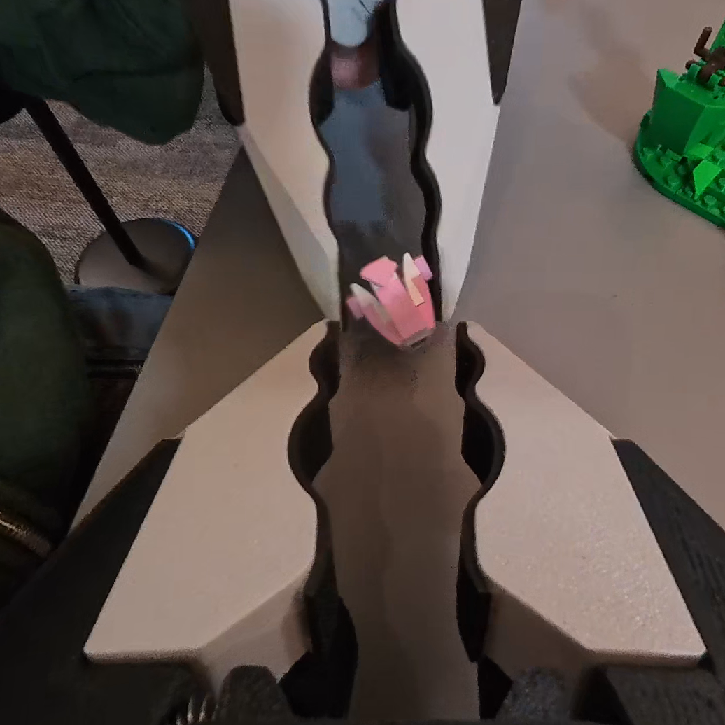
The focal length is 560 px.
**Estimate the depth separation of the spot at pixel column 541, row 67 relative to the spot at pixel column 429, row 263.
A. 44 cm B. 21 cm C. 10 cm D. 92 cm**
C.

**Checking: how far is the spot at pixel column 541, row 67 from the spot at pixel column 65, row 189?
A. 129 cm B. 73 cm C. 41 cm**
A.

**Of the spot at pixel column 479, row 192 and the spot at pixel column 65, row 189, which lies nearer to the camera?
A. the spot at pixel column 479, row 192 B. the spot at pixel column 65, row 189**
A.

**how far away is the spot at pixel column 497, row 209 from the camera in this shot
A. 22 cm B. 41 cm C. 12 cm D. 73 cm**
A.

